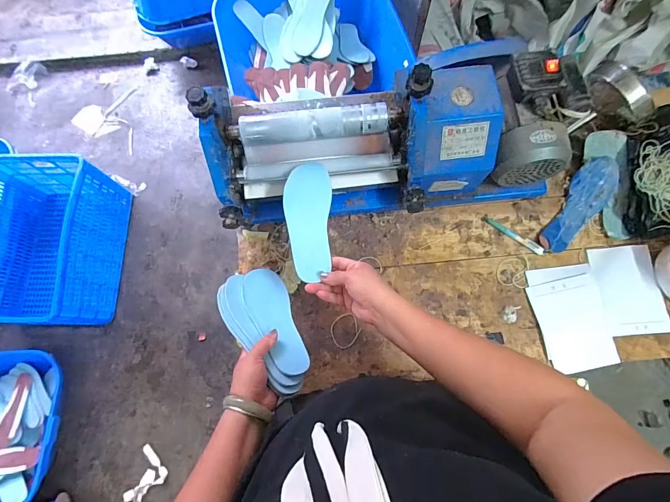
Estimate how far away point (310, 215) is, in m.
0.582
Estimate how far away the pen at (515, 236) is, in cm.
74.7
